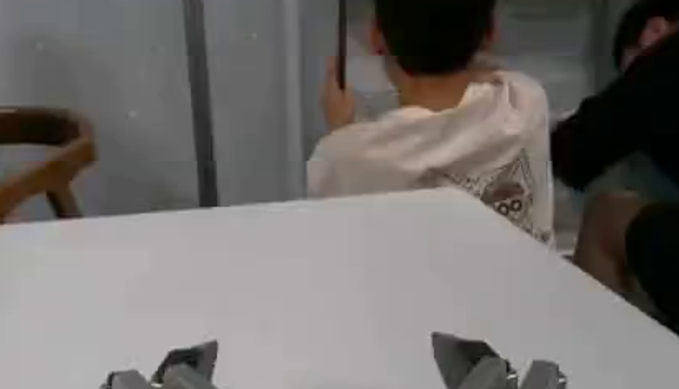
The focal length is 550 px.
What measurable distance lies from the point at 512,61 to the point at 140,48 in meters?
1.161

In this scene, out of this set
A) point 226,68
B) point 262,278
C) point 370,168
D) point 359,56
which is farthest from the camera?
point 226,68

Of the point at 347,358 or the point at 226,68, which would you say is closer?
the point at 347,358

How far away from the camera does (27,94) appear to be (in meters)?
1.672

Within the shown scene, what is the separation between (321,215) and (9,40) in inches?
58.19

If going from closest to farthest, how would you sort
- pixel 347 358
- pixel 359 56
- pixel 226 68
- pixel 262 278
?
pixel 347 358
pixel 262 278
pixel 359 56
pixel 226 68

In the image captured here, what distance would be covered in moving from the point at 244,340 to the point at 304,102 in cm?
122.1

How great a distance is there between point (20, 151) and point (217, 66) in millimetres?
699

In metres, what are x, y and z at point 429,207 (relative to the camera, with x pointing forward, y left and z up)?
(0.640, -0.104, -0.016)

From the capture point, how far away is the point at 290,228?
57.6 cm

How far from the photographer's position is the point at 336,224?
58.8 cm

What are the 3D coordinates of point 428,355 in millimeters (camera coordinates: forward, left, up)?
(372, -61, -111)

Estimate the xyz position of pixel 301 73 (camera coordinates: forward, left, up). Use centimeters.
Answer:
(156.5, 10.9, 34.0)

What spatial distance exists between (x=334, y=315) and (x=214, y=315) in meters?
0.093

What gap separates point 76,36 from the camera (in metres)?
1.661

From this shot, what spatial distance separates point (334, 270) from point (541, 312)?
0.576 feet

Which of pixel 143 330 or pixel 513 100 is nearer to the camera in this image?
pixel 143 330

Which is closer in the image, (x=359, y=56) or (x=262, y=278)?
(x=262, y=278)

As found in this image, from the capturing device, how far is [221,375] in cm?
34.7

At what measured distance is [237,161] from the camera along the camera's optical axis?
6.210 feet

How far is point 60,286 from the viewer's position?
0.452m

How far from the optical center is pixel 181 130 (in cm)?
182.3

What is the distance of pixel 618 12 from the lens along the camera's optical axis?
1.756 metres
